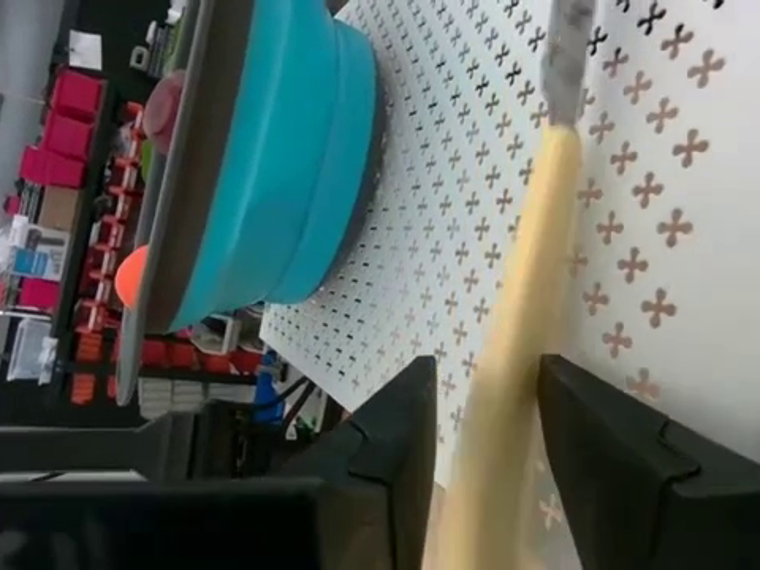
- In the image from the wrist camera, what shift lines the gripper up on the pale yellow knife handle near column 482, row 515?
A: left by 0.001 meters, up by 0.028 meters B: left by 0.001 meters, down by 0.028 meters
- B
